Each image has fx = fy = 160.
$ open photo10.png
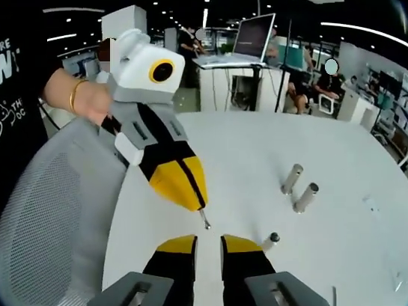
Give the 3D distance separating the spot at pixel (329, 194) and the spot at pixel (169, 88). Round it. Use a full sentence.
A string stretched from the spot at pixel (329, 194) to the spot at pixel (169, 88) would measure 37 cm.
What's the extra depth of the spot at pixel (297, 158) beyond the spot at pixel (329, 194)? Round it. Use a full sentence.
The offset in depth of the spot at pixel (297, 158) relative to the spot at pixel (329, 194) is 9 cm.
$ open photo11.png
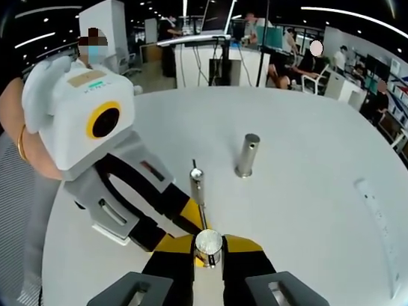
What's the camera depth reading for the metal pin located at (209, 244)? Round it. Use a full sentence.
Along the camera's viewing axis, the metal pin located at (209, 244) is 10 cm out.
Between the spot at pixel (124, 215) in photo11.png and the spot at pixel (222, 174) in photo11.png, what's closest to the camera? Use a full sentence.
In the depth comparison of the spot at pixel (124, 215) in photo11.png and the spot at pixel (222, 174) in photo11.png, the closer one is the spot at pixel (124, 215) in photo11.png.
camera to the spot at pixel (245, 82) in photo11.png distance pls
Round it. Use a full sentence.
The spot at pixel (245, 82) in photo11.png has a depth from the camera of 189 cm.
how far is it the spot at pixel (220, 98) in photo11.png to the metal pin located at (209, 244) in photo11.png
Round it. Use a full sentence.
The distance separating the spot at pixel (220, 98) in photo11.png and the metal pin located at (209, 244) in photo11.png is roughly 39 cm.
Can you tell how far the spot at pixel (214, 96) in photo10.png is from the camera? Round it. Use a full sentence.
The camera is separated from the spot at pixel (214, 96) in photo10.png by 198 cm.
